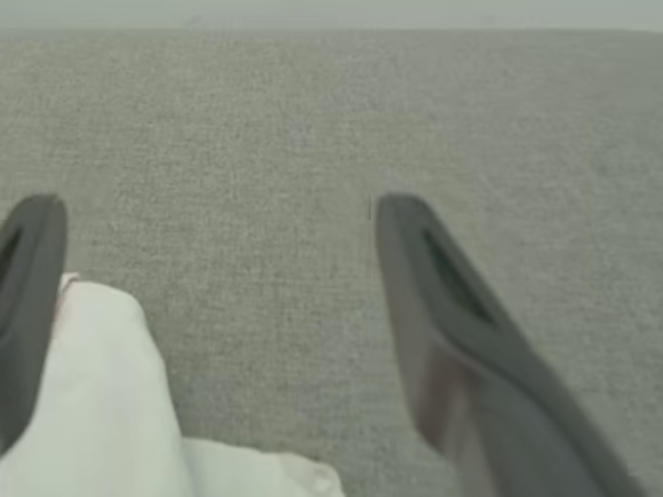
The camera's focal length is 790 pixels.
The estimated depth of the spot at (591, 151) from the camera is 33.3 centimeters.
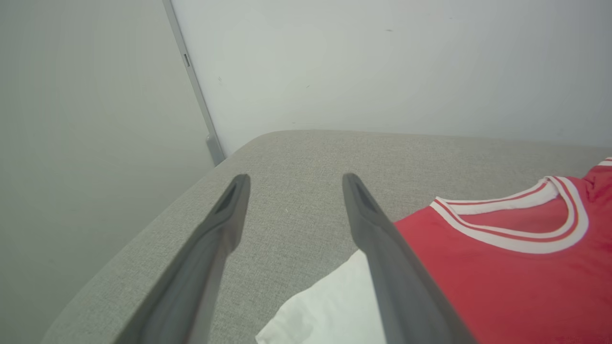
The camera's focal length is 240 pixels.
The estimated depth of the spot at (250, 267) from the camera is 23.1 centimeters.
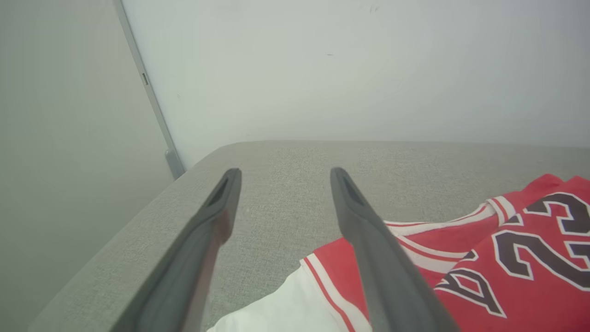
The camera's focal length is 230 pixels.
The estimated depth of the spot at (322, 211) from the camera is 29.4 centimeters.
